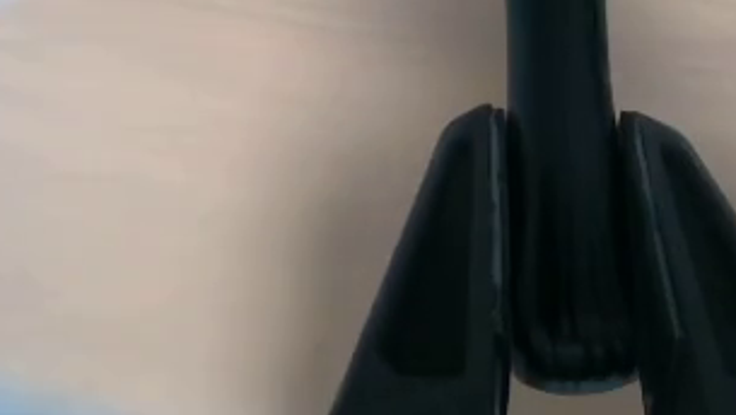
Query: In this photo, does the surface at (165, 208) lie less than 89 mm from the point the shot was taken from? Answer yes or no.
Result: no
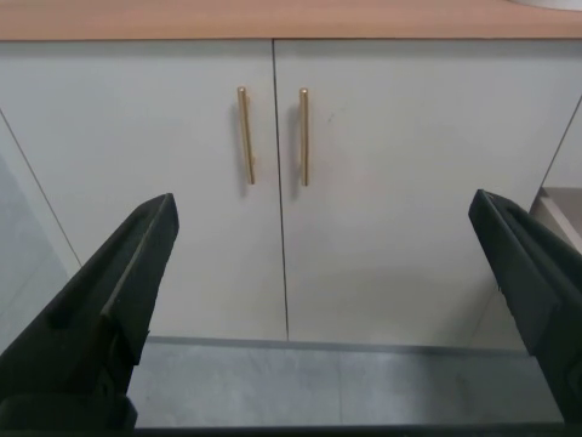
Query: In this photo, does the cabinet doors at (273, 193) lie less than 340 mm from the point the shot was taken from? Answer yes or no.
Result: no
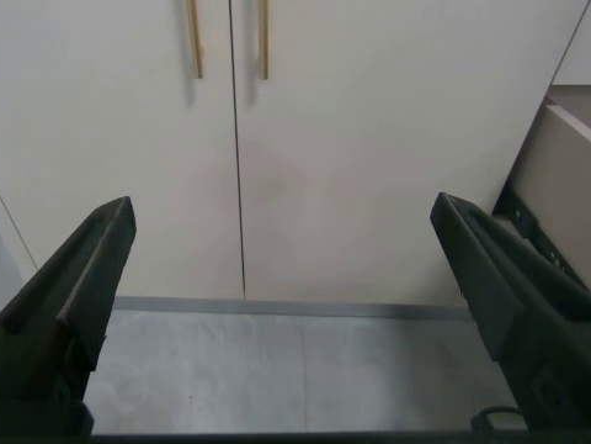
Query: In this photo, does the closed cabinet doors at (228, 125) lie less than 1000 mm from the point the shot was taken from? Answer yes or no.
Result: yes
